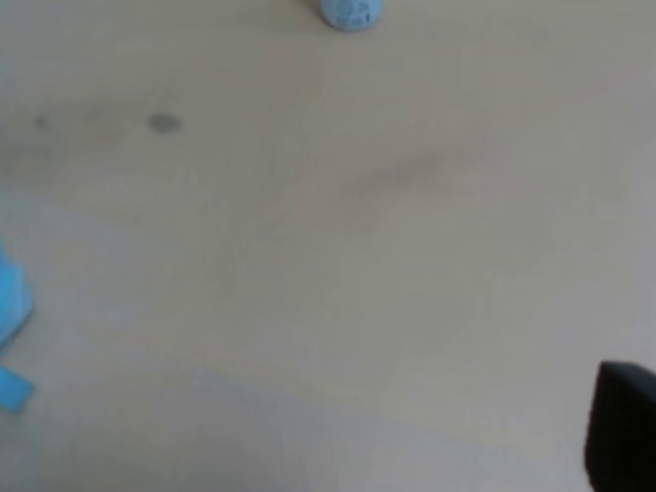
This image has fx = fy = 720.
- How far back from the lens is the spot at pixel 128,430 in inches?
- About 15.0 in
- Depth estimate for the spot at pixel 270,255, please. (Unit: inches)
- About 17.5 in
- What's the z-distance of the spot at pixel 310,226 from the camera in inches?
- About 18.0 in
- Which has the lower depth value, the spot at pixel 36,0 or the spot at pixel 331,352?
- The spot at pixel 331,352
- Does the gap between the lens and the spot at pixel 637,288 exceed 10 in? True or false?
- True
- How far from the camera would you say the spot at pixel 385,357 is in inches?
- About 15.7 in
